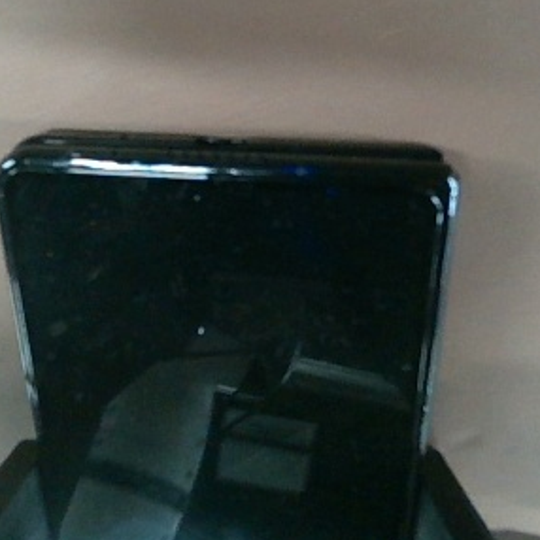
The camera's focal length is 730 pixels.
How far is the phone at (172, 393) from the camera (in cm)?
13.0
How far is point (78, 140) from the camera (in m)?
0.116
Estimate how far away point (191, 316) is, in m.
0.121
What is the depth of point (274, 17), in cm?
11.0
